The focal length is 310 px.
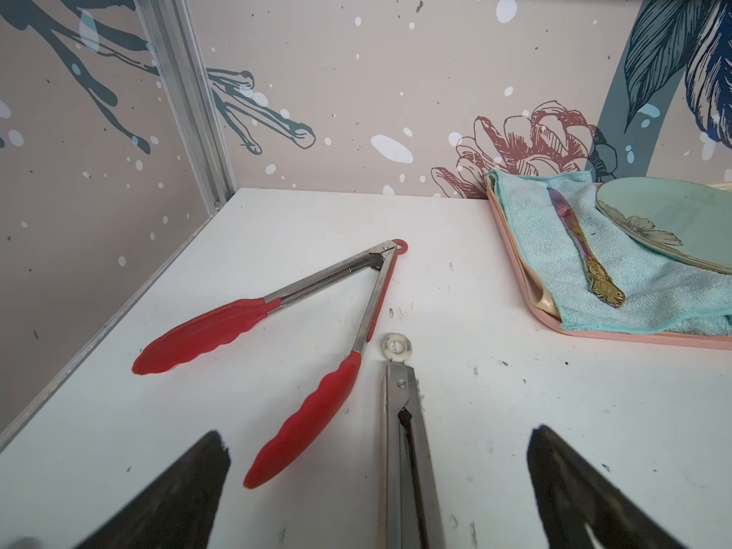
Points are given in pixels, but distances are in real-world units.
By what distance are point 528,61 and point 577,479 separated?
0.454 meters

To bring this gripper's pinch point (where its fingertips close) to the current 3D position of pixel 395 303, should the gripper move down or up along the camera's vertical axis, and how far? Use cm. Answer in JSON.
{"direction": "up", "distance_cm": 2.4}

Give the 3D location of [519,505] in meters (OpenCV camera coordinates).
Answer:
(0.085, 0.119, 0.170)

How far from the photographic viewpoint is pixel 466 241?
14.02 inches

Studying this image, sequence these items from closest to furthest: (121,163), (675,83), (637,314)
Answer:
(637,314) → (121,163) → (675,83)

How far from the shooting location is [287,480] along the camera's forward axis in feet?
0.594

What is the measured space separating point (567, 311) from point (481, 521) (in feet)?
0.505

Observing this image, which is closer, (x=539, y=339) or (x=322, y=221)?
(x=539, y=339)

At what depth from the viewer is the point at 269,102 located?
1.400ft

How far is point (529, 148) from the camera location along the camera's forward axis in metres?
0.432

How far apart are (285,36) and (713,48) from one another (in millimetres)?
520

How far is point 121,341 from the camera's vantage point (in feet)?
0.841

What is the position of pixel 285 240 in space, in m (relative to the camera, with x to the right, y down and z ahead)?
(-0.093, -0.037, 0.360)

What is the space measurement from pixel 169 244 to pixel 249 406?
294 millimetres

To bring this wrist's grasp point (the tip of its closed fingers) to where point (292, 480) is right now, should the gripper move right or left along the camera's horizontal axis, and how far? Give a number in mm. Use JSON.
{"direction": "left", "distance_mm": 44}

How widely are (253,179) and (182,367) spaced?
32.9 cm

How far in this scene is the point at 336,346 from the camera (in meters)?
0.250

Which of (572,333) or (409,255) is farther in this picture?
(409,255)

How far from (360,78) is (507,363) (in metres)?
0.368

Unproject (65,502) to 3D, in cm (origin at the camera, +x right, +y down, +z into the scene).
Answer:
(-16.6, 11.8, 17.6)

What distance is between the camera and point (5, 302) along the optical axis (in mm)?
247

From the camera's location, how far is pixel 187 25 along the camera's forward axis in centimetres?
37.6

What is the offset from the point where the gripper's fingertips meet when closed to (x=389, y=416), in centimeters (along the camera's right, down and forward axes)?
(1.2, 3.2, 9.2)

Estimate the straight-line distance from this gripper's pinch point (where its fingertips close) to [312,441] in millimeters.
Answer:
106

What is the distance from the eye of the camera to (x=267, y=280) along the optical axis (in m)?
0.310

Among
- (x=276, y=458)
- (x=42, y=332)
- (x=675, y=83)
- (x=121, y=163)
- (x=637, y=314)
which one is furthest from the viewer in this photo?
(x=675, y=83)

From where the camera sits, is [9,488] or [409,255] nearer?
[9,488]
